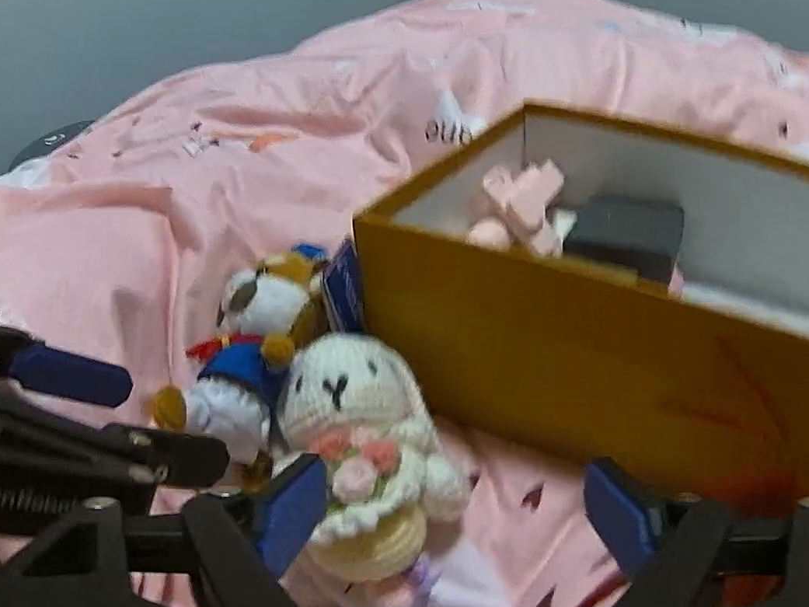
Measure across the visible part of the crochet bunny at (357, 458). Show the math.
Actual size: about 12.5 cm
Edges: (301, 351), (428, 595)
Size in pixels = sqrt((428 - 301)^2 + (595 - 351)^2) = 275 px
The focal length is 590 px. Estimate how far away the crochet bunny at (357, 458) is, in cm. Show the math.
Distance from the camera = focal length * actual size / size in pixels = 590 * 12.5 / 275 = 26.8 cm
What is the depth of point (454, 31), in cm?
80.8
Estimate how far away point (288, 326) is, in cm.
27.7
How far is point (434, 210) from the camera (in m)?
0.335
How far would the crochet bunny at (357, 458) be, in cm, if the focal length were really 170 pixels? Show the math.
Distance from the camera = focal length * actual size / size in pixels = 170 * 12.5 / 275 = 7.7 cm
